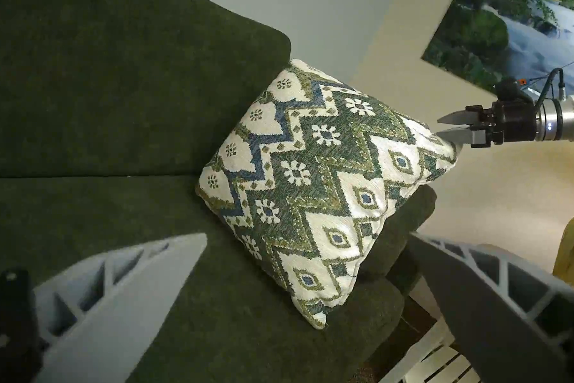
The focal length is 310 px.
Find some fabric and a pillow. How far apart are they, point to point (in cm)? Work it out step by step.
Fabric: at (64, 63), depth: about 50.6 cm
Pillow: at (305, 182), depth: about 52.7 cm
Difference in the image plane: about 49.0 cm
Depth difference = 52.7 - 50.6 = 2.1 cm
Straight-line distance = sqrt(difference in the image plane^2 + depth difference^2) = sqrt(49.0^2 + 2.1^2) = 49.0 cm
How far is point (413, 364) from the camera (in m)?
1.01
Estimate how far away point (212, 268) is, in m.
0.53
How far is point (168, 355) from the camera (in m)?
0.36
